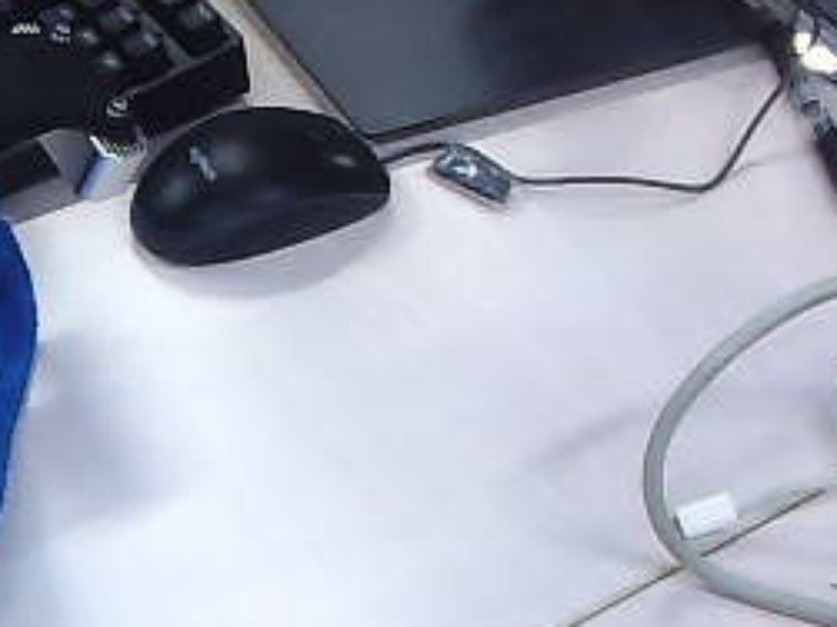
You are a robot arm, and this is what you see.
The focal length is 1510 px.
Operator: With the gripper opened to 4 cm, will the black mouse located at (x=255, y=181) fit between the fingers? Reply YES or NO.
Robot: NO
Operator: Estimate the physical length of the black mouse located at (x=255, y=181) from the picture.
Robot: 10.3 cm
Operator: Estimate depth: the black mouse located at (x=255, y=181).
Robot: 60.0 cm
